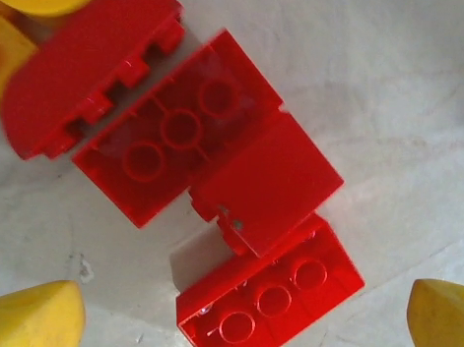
Estimate the camera's range to the red studded plastic brick at column 237, row 316. Give it in cm. A rough figure will do. Tell me briefly. Answer: That's 14 cm.
In the wrist camera image, what side-to-side and up-down translation aligns the tool tip with the red studded plastic brick at column 237, row 316 in cm? A rough figure will do. Reply in plain English. Answer: 0 cm left and 4 cm down to line up with the red studded plastic brick at column 237, row 316.
